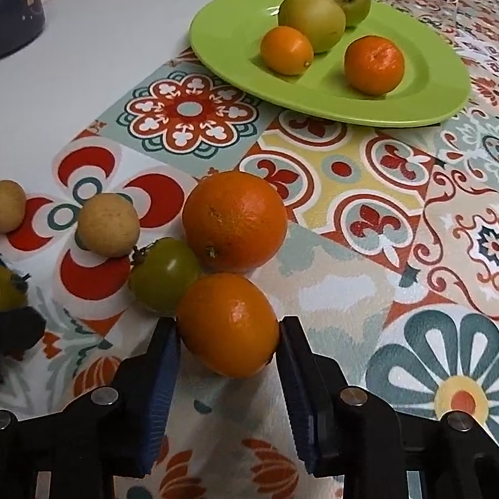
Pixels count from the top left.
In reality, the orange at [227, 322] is 0.033 meters wide.
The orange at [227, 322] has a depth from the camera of 0.102 meters.
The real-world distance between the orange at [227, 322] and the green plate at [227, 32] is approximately 0.234 meters.
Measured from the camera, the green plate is 0.254 meters away.
